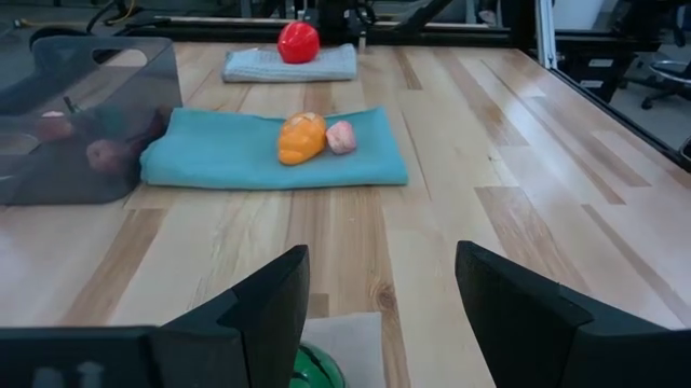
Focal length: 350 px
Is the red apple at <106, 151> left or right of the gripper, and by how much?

0.199 meters left.

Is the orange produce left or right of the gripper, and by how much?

0.053 meters left.

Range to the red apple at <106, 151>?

About 0.269 meters from the camera.

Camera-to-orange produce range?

That's 0.325 meters.

